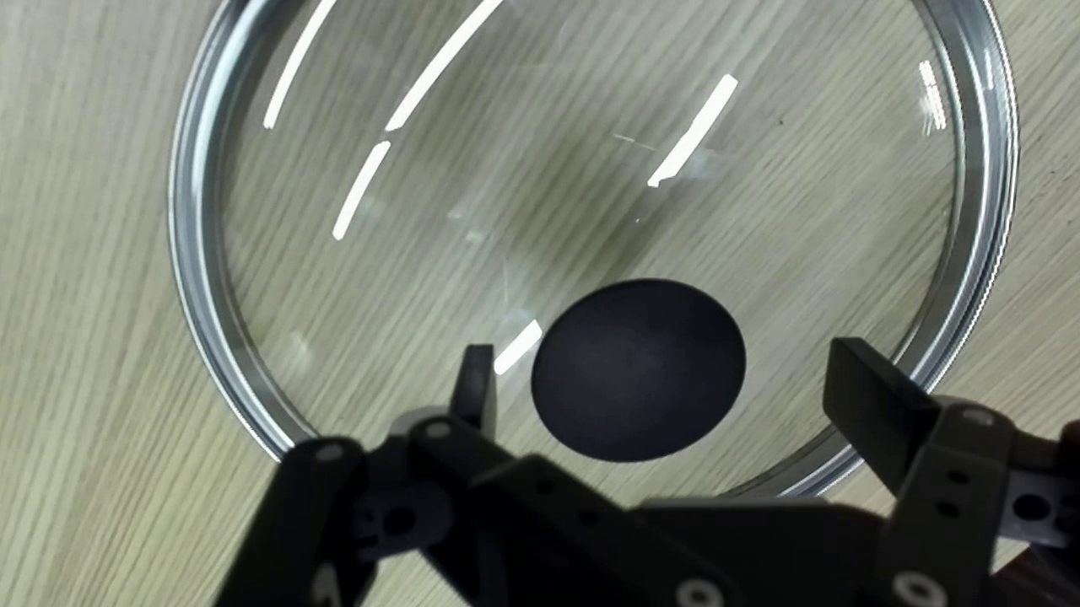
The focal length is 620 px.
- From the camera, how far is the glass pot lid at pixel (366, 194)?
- 20.7 cm
